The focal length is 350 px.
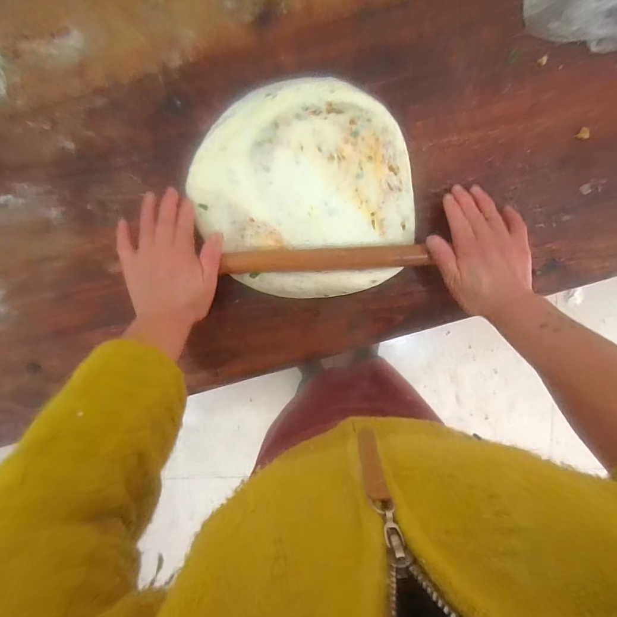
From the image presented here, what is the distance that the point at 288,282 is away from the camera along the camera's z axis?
1.413ft

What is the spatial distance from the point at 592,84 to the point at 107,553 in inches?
27.08

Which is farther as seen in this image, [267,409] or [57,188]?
[267,409]

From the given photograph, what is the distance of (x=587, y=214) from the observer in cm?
45.0

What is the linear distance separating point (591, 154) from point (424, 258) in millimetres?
253

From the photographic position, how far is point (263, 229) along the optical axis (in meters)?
0.44

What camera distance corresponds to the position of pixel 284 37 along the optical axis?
0.43m

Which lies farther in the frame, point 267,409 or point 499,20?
point 267,409

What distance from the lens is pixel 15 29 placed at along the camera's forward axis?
0.44m

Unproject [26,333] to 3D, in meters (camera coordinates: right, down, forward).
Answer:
(-0.391, 0.034, 0.487)

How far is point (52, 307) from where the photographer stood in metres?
0.48

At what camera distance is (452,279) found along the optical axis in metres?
0.39

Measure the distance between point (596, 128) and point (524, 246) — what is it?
0.650 feet

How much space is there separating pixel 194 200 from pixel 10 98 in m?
0.27

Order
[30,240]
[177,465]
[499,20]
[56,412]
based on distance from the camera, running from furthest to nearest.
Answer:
[177,465]
[30,240]
[499,20]
[56,412]

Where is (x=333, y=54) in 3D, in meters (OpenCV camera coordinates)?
(0.030, -0.314, 0.434)

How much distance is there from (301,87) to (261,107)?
2.07 inches

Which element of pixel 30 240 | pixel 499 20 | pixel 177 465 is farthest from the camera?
pixel 177 465

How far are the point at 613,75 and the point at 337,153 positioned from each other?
37.0 centimetres

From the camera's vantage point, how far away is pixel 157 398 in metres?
0.32

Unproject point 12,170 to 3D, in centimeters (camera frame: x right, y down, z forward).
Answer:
(-38.5, -17.9, 45.7)

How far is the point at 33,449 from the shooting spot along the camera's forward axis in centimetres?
25.8

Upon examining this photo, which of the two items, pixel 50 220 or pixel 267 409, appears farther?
pixel 267 409
